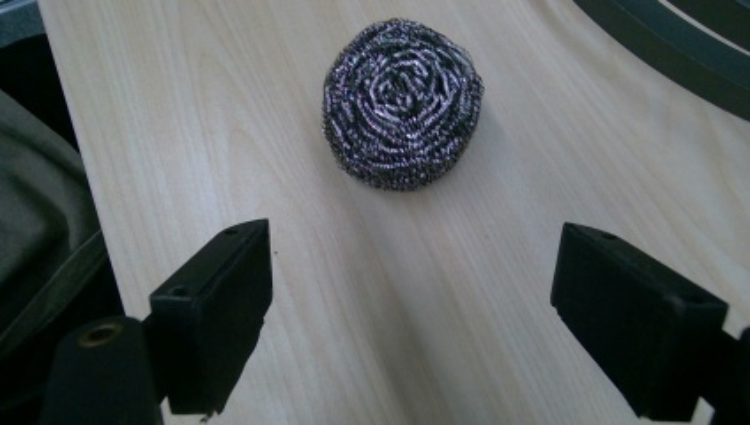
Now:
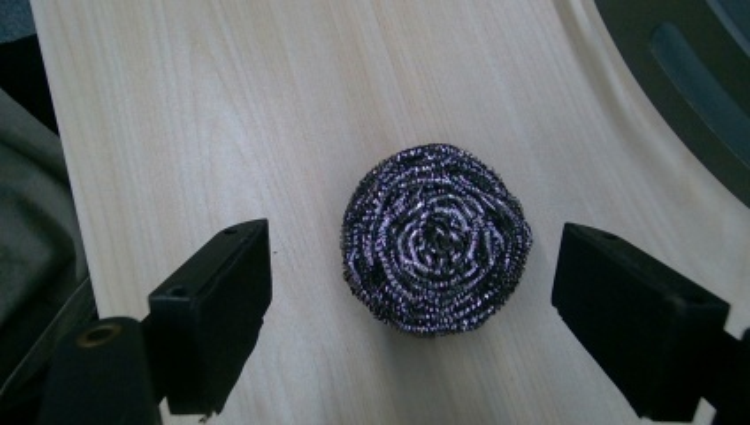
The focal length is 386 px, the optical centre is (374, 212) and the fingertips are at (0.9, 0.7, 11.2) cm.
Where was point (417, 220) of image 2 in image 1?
[385, 72]
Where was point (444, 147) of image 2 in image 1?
[403, 21]
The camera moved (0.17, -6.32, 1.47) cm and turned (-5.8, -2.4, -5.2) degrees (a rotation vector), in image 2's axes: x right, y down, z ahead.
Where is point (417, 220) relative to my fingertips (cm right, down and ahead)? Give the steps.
Same point in image 1: (385, 72)
Lens distortion: small
With the camera's turn undone = (385, 72) rotated by (5.8, 2.4, 5.2) degrees = (417, 28)
Parallax in y = 28 - 220 = -192 px
Pixels from centre = 28 - 212 = -184 px
Depth = (focal length · move down - pixels from centre · move ahead) / parallax = (386 · (-6.32) - (-184) · 1.47) / (-192) = (-2439.52 - (-270.48)) / (-192) = -2169.04 / (-192) = 11.3 cm
Right of the camera = (x - centre x) · depth / focal length = (417 - 374) · 11.3 / 386 = 1.3 cm
Down from the camera = (y - centre y) · depth / focal length = (220 - 212) · 11.3 / 386 = 0.2 cm
From the fingertips = (right, down, depth) - fingertips = (1.3, 0.2, 11.3) - (0.9, 0.7, 11.2) = (0.4, -0.5, 0.1) cm
Between the fingers? yes
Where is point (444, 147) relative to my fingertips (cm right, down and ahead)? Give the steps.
Same point in image 1: (403, 21)
Lens distortion: small
With the camera's turn undone = (403, 21) rotated by (5.8, 2.4, 5.2) degrees = (442, -27)
Parallax in y = -27 - 147 = -174 px
Pixels from centre = -27 - 212 = -239 px
Depth = (focal length · move down - pixels from centre · move ahead) / parallax = (386 · (-6.32) - (-239) · 1.47) / (-174) = (-2439.52 - (-351.33)) / (-174) = -2088.19 / (-174) = 12.0 cm
Right of the camera = (x - centre x) · depth / focal length = (444 - 374) · 12.0 / 386 = 2.2 cm
Down from the camera = (y - centre y) · depth / focal length = (147 - 212) · 12.0 / 386 = -2.0 cm
From the fingertips = (right, down, depth) - fingertips = (2.2, -2.0, 12.0) - (0.9, 0.7, 11.2) = (1.3, -2.7, 0.8) cm
Between the fingers? no
